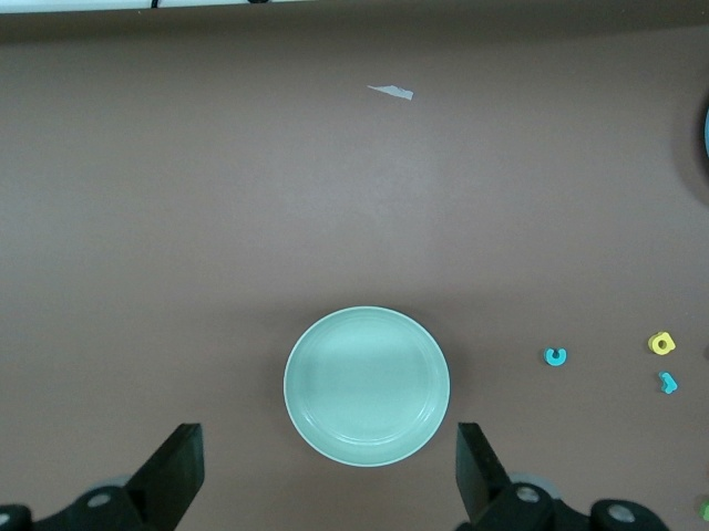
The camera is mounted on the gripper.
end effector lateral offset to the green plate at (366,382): Right: 0.020 metres
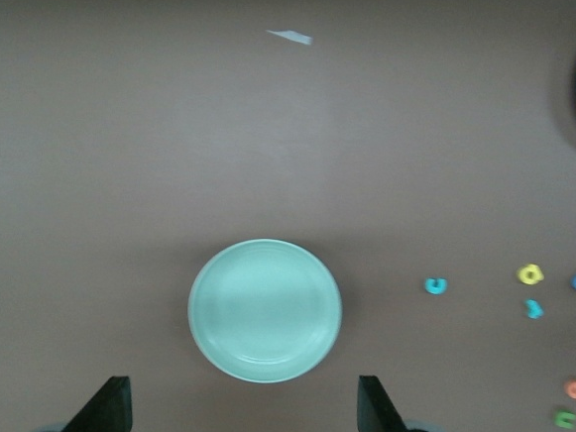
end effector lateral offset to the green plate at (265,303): Right: 0.003 metres
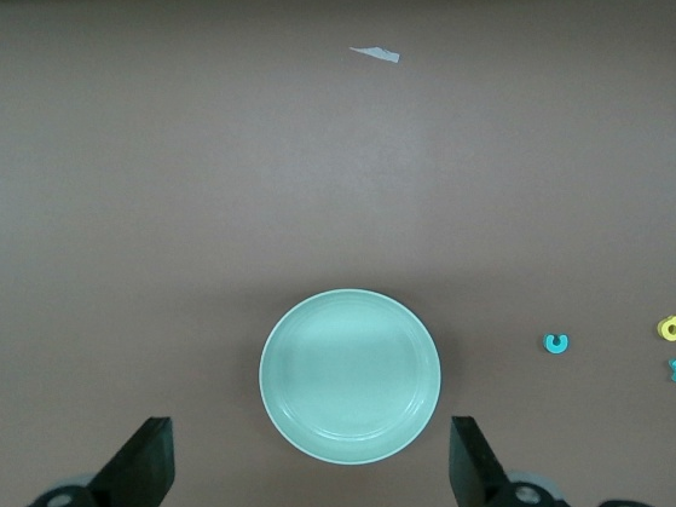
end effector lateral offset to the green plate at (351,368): Right: 0.020 metres
